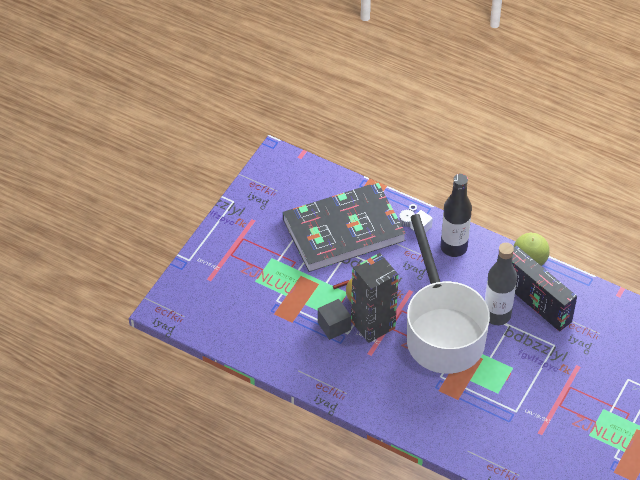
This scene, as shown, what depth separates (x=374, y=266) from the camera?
3695mm

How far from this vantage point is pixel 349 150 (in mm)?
5039

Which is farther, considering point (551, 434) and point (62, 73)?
point (62, 73)

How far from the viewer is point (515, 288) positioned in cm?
377.8

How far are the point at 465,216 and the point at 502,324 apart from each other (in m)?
0.242

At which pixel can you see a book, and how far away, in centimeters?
(343, 226), 396.8 centimeters

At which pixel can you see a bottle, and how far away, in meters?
(456, 219), 3.847 meters

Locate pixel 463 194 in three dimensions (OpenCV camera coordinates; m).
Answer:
(0.301, -0.095, 3.807)

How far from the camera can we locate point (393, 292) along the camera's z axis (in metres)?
3.724

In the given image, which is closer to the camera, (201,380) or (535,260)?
(535,260)

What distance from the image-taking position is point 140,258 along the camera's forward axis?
4811 millimetres

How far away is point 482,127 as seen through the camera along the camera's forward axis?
5090 mm

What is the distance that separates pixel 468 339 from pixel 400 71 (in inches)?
61.66

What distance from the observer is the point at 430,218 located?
397.4 cm

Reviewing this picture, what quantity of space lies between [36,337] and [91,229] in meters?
0.368

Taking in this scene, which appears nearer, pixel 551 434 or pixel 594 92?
pixel 551 434

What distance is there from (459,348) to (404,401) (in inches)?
6.30

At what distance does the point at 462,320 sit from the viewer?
3846 mm

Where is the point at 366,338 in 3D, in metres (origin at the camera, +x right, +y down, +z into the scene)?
(0.098, 0.207, 3.813)
